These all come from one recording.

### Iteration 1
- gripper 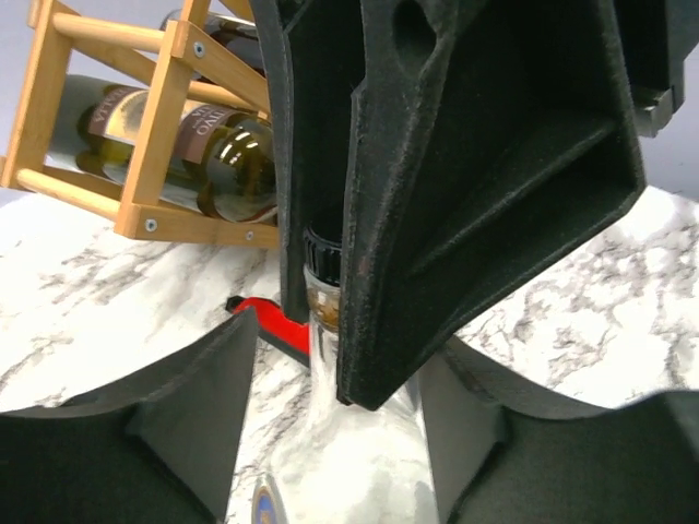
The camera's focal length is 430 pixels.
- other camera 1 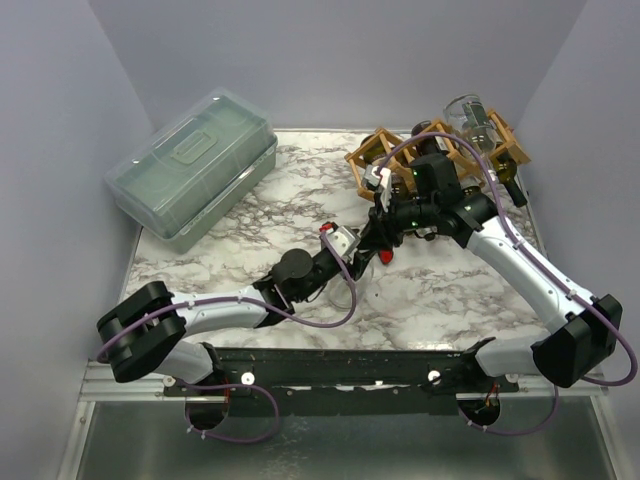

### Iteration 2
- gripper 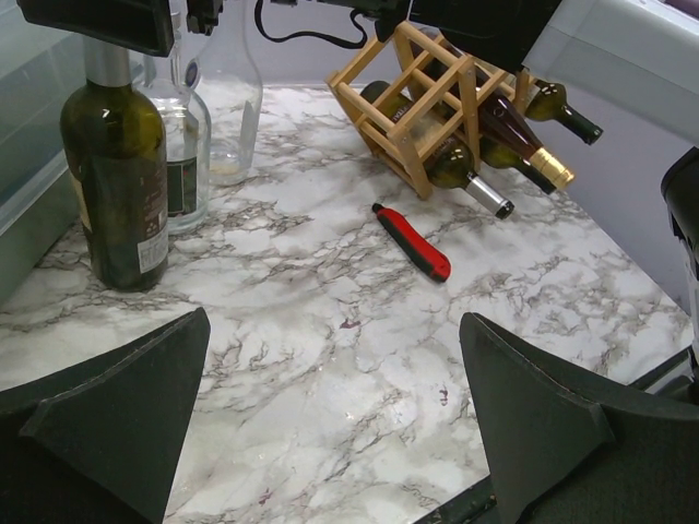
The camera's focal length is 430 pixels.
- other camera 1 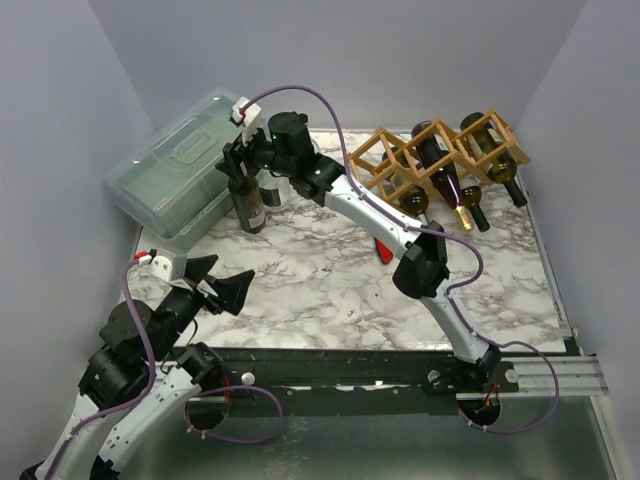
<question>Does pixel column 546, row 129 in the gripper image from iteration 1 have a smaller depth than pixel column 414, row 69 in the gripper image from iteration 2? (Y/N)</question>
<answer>Y</answer>
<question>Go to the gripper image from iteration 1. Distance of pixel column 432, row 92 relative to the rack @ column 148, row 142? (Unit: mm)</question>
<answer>around 224 millimeters</answer>

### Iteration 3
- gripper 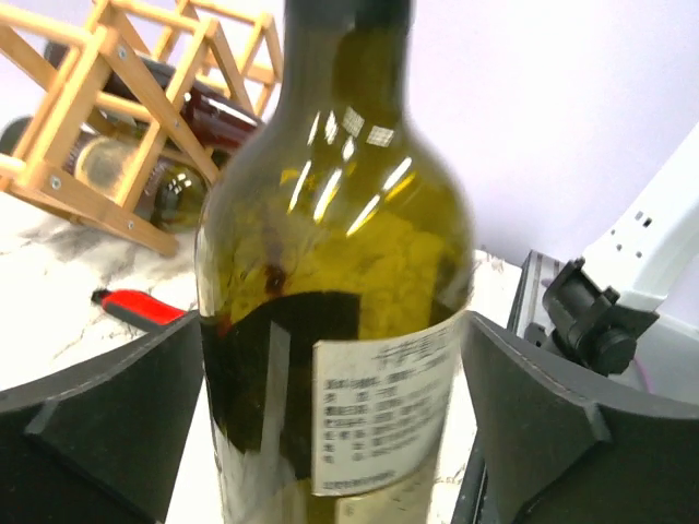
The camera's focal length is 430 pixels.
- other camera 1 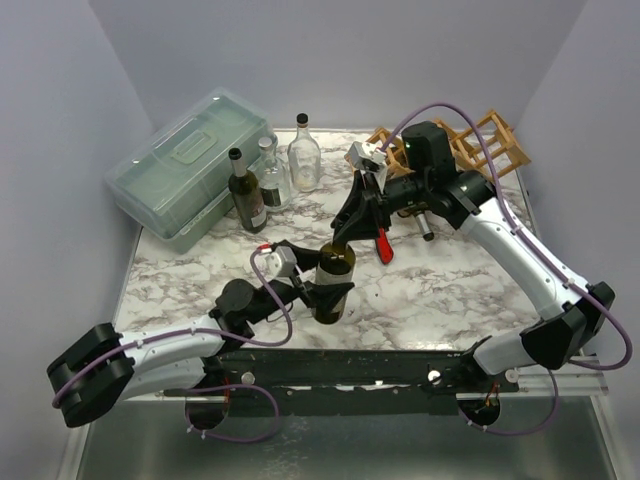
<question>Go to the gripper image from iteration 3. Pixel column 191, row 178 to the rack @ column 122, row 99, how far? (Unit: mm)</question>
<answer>around 112 millimeters</answer>
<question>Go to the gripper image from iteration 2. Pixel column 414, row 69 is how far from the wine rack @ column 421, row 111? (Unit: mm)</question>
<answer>around 160 millimeters</answer>
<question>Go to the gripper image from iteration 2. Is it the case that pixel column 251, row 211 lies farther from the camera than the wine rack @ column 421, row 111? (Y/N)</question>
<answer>Y</answer>
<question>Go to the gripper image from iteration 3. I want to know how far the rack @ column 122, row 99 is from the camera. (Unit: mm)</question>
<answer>around 437 millimeters</answer>
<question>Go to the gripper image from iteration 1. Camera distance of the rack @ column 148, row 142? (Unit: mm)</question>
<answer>around 240 millimeters</answer>
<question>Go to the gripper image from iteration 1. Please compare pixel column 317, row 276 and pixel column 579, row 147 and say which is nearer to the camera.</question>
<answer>pixel column 579, row 147</answer>
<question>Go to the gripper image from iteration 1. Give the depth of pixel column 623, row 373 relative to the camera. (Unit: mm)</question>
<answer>around 352 millimeters</answer>
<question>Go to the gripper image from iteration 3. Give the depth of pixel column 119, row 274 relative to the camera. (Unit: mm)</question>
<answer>around 451 millimeters</answer>
